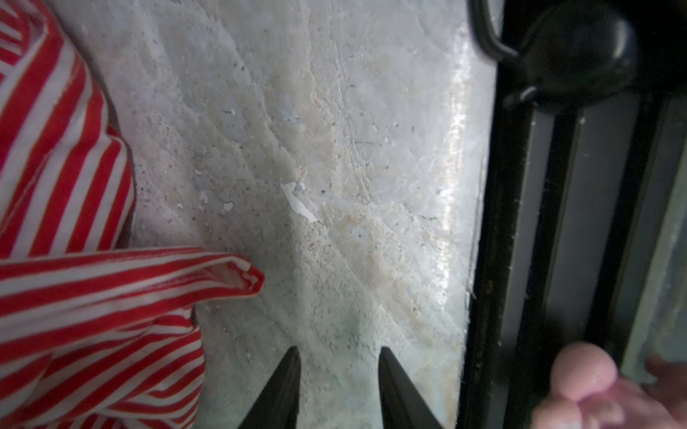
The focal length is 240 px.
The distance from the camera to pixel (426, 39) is 9.6 cm.
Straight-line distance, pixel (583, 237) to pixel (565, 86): 6.0 cm.
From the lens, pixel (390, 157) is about 10.8 cm away.
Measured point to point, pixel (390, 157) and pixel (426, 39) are 4.5 cm apart.
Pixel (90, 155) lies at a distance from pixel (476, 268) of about 17.7 cm.
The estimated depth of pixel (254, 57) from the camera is 10.5 cm.
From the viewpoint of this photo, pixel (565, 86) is 8.6 cm away.
